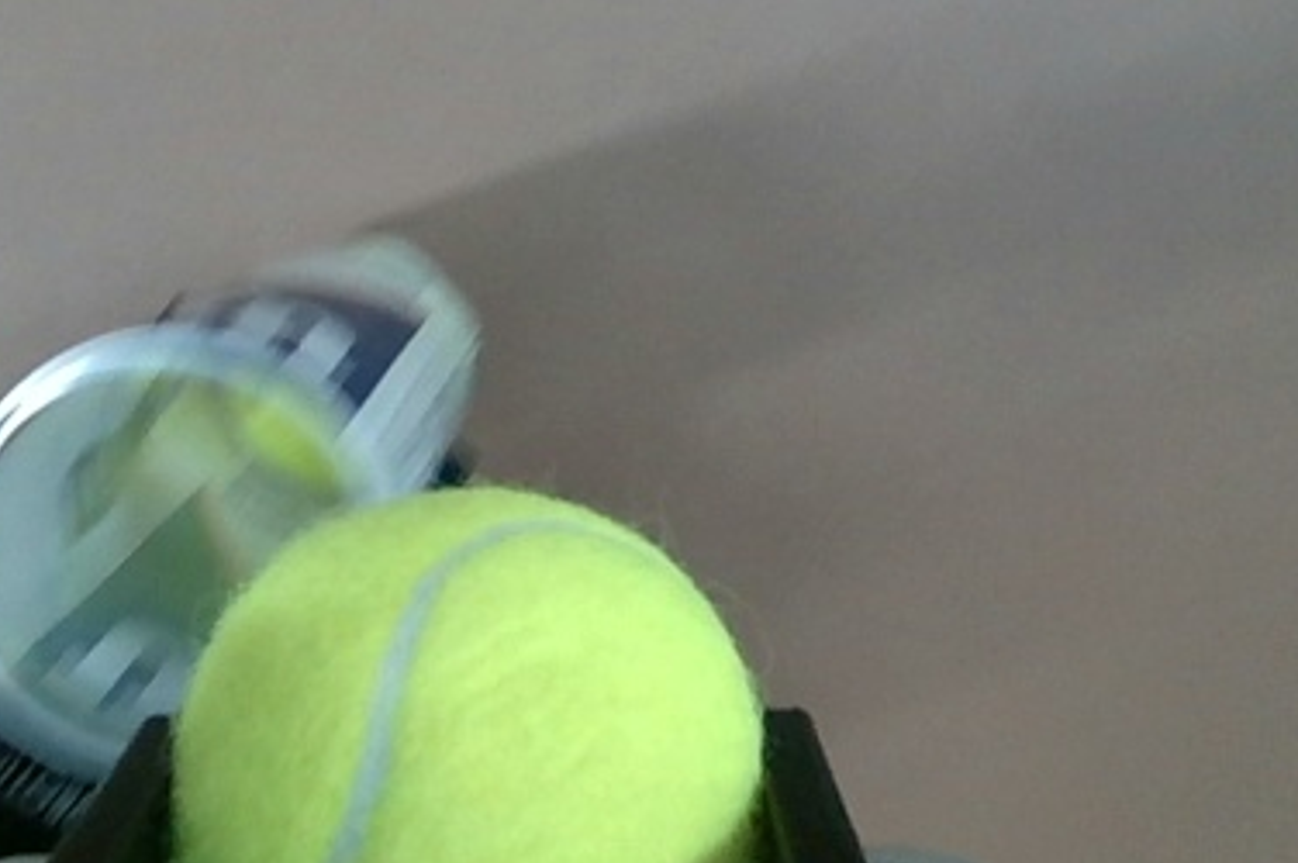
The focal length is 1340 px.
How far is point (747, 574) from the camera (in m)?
0.438
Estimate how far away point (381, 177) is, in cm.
41.8
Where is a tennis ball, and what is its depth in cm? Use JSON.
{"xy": [467, 764], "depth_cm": 12.6}
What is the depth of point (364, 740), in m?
0.128
